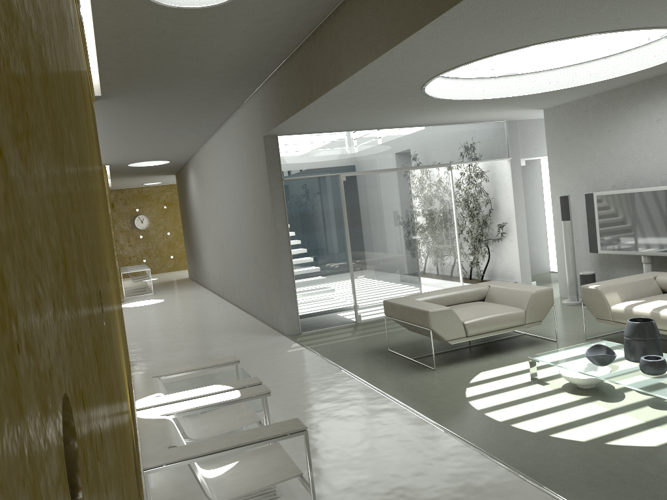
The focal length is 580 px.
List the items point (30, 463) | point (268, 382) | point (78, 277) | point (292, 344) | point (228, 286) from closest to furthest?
point (30, 463) < point (78, 277) < point (268, 382) < point (292, 344) < point (228, 286)

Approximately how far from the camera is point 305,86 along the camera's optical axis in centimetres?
584

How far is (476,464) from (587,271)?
5.16 meters

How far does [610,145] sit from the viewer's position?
720 cm

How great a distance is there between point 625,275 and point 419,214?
9.23 feet

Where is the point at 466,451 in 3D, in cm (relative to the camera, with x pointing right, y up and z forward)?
(84, -128, 368)

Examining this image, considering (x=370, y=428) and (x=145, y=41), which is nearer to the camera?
(x=370, y=428)

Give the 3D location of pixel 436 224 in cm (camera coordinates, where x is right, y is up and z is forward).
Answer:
(152, 37, 855)

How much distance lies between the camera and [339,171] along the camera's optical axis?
8.03 m

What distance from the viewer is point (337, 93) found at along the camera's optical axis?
541 cm

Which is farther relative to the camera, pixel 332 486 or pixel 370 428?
pixel 370 428

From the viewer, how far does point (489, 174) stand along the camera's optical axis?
9.57 m

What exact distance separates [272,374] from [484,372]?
2.15 metres

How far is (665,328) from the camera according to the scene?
5005mm

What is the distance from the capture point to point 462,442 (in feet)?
12.5

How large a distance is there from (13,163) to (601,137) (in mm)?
7948

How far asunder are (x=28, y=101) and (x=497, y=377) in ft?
16.5

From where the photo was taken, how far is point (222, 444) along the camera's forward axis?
2.51 metres

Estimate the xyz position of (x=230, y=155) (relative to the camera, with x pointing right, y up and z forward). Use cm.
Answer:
(-174, 160, 977)

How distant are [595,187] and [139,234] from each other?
17.5 m

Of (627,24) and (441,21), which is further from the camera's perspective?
(627,24)

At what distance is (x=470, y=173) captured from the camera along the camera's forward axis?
958cm

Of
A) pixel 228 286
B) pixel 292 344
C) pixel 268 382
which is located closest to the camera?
pixel 268 382
